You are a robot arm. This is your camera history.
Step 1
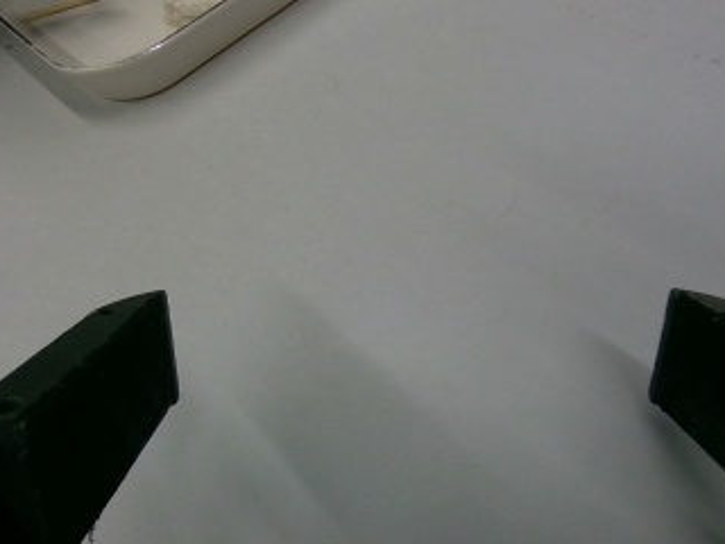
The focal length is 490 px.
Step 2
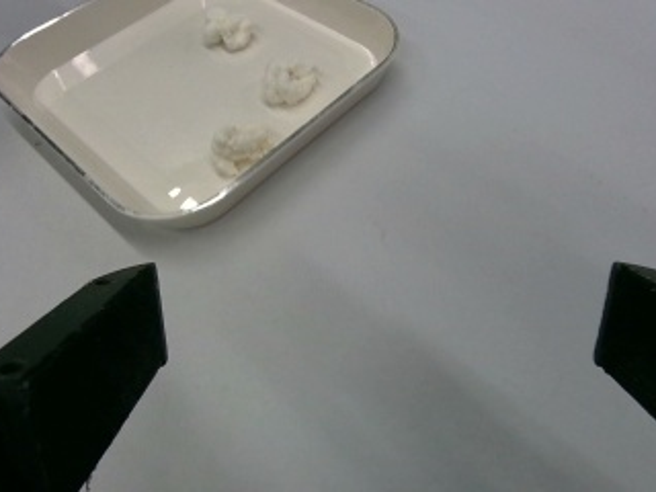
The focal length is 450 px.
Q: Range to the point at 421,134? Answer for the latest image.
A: Close to 19.4 centimeters.
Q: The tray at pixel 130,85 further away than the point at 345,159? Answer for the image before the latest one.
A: yes
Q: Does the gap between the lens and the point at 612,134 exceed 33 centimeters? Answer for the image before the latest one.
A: no
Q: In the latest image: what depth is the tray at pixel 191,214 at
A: It's roughly 15.8 centimeters from the lens.
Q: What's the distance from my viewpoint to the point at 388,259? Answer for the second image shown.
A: The point at 388,259 sits about 16.4 centimeters away.
